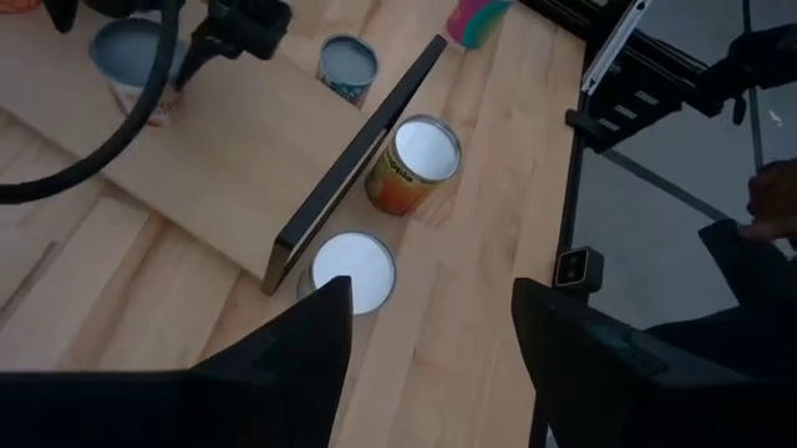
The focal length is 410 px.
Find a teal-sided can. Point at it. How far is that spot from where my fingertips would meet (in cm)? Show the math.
Where the fingertips would meet: pixel (438, 298), depth ~ 11.0 cm
Teal-sided can: pixel (346, 61), depth ~ 42.9 cm
Forward = object depth - fingertip depth = 42.9 - 11.0 = 31.9 cm
Right of the fingertips ~ -6.8 cm
Down from the fingertips ~ -19.7 cm
Total distance = sqrt(forward**2 + right**2 + down**2) = sqrt(31.9**2 + (-6.8)**2 + (-19.7)**2) = 38.1 cm
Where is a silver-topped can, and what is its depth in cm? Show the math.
Location: (353, 255)
Opposite edges: (313, 261), (393, 283)
Size in the image = sqrt((393 - 313)**2 + (283 - 261)**2) = 83 px
Physical size ~ 6.6 cm
Distance from the camera = focal length * physical size / size in the image = 410 * 6.6 / 83 = 32.6 cm
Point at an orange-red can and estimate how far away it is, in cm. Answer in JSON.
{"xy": [419, 161], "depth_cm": 36.7}
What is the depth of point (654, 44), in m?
0.71
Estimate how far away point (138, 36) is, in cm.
31.9
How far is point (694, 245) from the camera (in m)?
1.92
